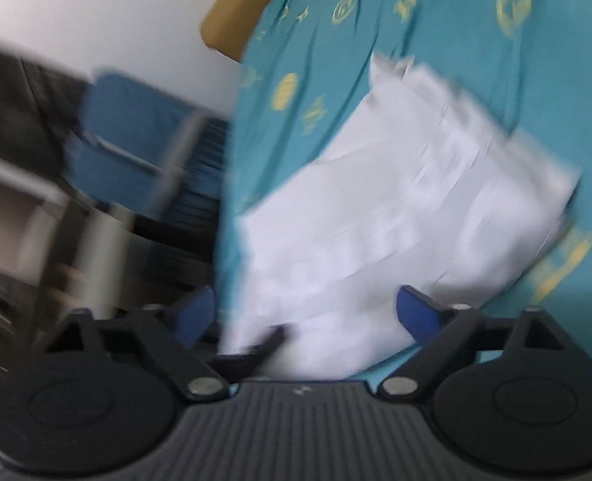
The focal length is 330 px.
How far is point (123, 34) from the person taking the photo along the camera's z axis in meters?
1.026

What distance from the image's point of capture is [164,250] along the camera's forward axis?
1.463 meters

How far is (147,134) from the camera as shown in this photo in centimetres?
137.8

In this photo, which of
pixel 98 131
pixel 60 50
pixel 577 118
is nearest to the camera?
pixel 577 118

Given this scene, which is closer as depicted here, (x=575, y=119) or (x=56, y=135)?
(x=575, y=119)

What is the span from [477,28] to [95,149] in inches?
67.12

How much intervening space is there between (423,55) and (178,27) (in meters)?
1.167

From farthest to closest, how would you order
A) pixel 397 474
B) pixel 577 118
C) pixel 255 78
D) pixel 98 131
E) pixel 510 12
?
pixel 98 131 → pixel 255 78 → pixel 510 12 → pixel 577 118 → pixel 397 474

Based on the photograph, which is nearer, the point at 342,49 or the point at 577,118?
the point at 577,118

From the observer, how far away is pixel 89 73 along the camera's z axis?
1.148m

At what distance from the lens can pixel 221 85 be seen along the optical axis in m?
1.296

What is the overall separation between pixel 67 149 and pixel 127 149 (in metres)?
0.385

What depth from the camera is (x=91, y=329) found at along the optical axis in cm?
7.4

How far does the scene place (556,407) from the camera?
4.2 centimetres

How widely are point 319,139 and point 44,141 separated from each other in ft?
6.287

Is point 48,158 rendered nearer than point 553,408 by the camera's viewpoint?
No

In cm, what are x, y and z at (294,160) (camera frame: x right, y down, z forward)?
(-0.2, -9.9, 40.1)

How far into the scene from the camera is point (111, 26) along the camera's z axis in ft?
3.235

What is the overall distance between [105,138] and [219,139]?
2.019 feet

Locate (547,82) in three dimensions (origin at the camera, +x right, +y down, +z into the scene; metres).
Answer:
(0.181, -0.108, 0.166)

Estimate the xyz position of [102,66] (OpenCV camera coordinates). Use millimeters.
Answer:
(-864, -741, 1134)

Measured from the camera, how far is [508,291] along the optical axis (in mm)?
161

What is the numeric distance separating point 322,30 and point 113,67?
45.69 inches
